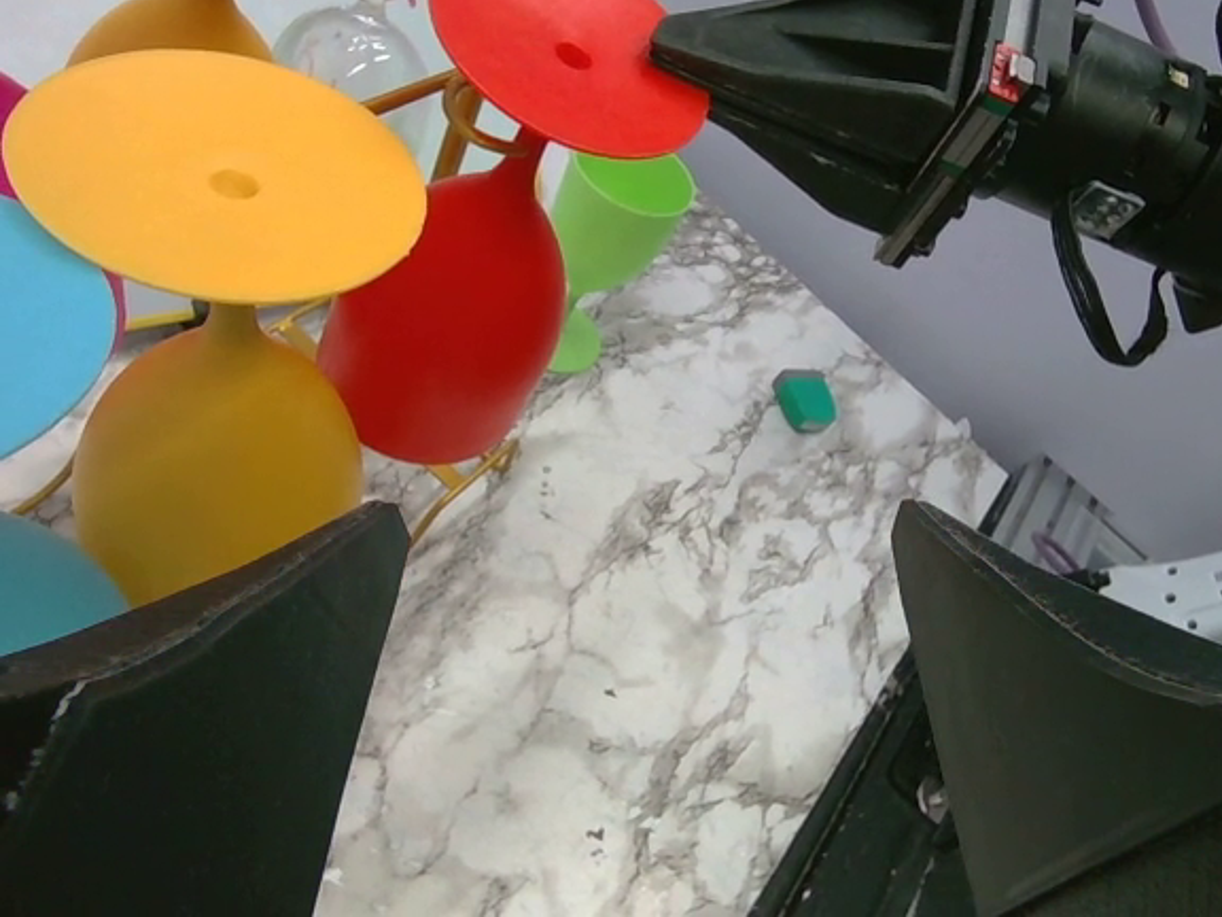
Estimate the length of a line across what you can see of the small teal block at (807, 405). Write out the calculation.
Physical span ≈ 5.7 cm
Edge pixels: (795, 369), (816, 431)
Span in pixels = √((816 − 795)² + (431 − 369)²) = 65 px
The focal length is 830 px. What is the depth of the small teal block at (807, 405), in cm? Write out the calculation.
Distance from the camera = focal length × physical span ÷ span in pixels = 830 × 5.7 ÷ 65 = 72.8 cm
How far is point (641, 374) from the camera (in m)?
0.66
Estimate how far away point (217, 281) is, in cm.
15.1
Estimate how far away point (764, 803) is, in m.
0.50
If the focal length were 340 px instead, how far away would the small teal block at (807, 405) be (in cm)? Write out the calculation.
Distance from the camera = focal length × physical span ÷ span in pixels = 340 × 5.7 ÷ 65 = 29.8 cm
